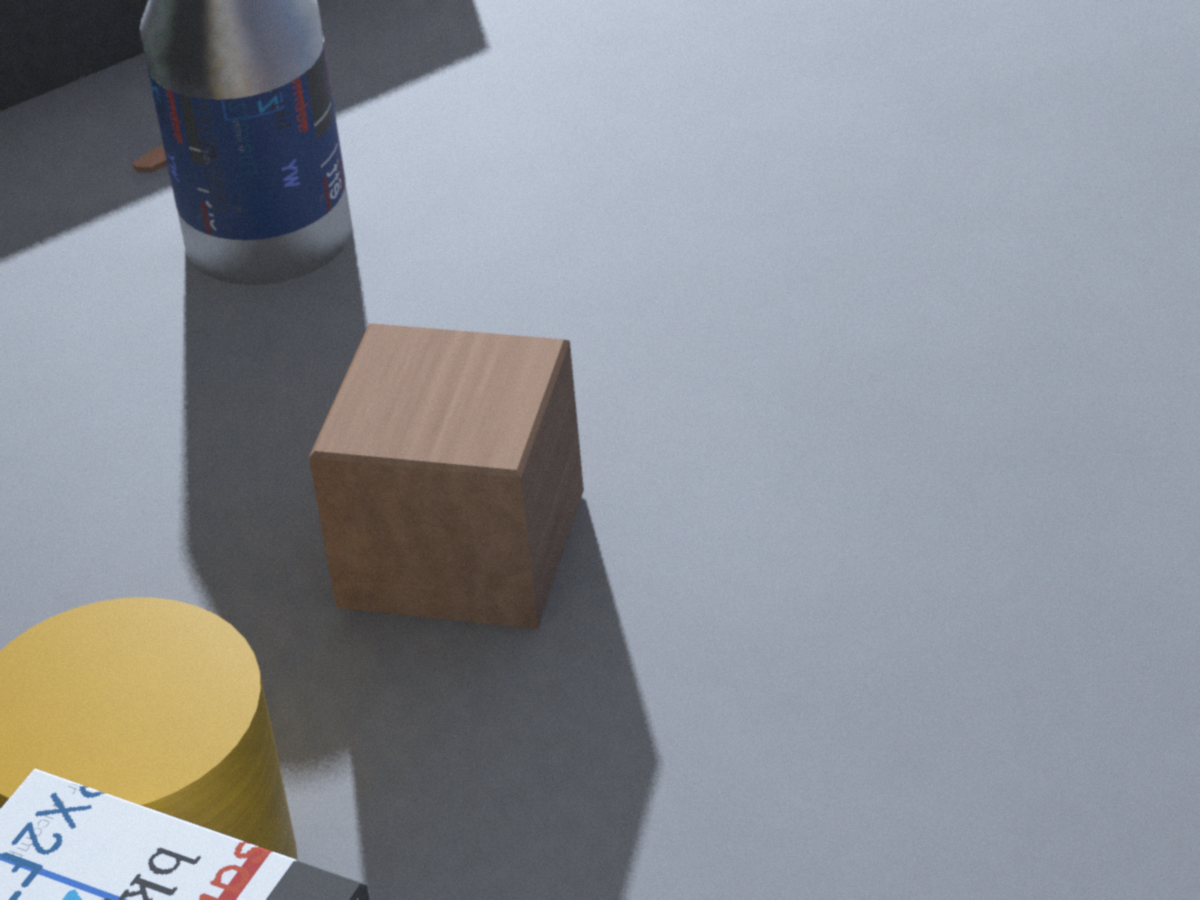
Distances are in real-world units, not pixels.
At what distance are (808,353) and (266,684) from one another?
169 mm

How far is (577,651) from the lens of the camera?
0.60m

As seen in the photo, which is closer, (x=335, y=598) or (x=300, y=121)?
(x=335, y=598)

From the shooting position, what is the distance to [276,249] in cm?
70.9

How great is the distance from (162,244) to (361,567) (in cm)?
16.6

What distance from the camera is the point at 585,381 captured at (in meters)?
0.68

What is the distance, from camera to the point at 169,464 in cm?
66.1

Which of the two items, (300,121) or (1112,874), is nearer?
(1112,874)

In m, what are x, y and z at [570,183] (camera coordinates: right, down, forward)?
(-0.008, -0.075, 0.742)

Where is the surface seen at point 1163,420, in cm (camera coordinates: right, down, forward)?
(13.8, -0.7, 64.9)

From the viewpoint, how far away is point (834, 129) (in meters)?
0.75

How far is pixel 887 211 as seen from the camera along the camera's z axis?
2.370 ft

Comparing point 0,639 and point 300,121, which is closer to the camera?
point 0,639

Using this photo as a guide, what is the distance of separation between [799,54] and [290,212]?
17.2 cm

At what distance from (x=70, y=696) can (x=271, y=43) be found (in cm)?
21.2

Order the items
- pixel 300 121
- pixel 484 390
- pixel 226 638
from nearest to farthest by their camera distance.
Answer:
pixel 226 638 → pixel 484 390 → pixel 300 121

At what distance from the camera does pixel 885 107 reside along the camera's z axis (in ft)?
2.50

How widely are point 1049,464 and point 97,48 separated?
32.9 cm

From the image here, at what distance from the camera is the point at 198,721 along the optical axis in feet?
1.70

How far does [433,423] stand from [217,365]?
11.9cm

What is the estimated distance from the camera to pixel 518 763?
0.58 meters

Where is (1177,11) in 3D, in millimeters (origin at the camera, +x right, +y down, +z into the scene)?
(172, -131, 789)

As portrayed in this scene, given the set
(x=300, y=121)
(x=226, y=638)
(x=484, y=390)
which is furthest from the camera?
(x=300, y=121)
